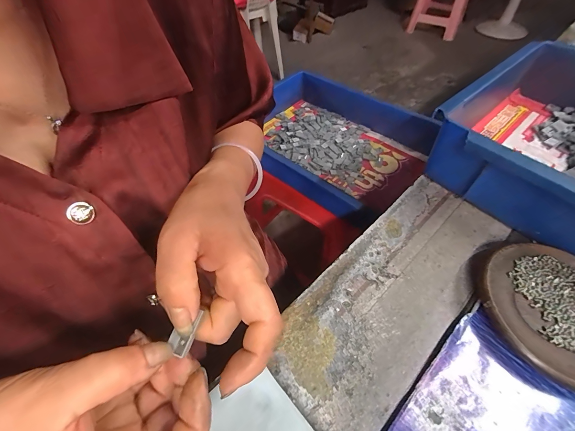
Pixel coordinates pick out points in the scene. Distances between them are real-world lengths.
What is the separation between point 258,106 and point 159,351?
27.0 centimetres

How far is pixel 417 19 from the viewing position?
89.23 inches

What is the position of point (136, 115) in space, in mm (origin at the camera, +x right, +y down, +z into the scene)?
(-108, -72, 199)

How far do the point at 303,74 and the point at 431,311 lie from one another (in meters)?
0.617

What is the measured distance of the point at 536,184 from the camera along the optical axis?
0.743 feet

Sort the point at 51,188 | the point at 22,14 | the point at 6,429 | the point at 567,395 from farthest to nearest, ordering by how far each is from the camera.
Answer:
the point at 567,395, the point at 51,188, the point at 22,14, the point at 6,429

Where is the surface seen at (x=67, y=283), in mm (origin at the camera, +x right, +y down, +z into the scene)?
(-147, 45, 186)

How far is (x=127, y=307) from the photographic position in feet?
0.708

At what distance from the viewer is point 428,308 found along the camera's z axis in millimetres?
231

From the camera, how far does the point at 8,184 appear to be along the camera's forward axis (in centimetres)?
15.8

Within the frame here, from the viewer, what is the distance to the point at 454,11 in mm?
2101

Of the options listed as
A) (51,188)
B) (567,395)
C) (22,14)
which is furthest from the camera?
(567,395)

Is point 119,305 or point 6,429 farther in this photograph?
point 119,305

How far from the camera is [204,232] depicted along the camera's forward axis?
0.551ft

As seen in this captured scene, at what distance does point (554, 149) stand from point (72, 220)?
1.638ft

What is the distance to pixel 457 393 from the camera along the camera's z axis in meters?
0.195

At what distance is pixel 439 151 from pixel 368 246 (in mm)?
135

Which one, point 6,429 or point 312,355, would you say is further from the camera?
point 312,355

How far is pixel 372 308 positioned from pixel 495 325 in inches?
3.58

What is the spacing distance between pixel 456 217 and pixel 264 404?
0.249 meters

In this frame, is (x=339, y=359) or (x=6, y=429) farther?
(x=339, y=359)

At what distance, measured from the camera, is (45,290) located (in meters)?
0.175

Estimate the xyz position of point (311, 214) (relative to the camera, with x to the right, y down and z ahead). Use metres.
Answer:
(0.049, -0.002, 0.576)
